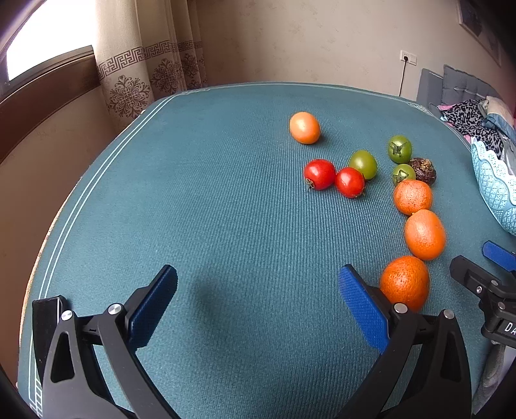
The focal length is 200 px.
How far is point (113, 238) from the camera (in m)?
0.15
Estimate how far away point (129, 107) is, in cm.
44.3
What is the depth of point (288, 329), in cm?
10.4
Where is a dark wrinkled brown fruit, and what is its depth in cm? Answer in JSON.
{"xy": [423, 168], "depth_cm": 16.2}
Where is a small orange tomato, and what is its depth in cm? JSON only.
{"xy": [305, 130], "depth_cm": 20.7}
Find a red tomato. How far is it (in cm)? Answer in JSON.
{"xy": [319, 172], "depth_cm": 16.0}
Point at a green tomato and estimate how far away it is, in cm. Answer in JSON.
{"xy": [362, 160], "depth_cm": 16.5}
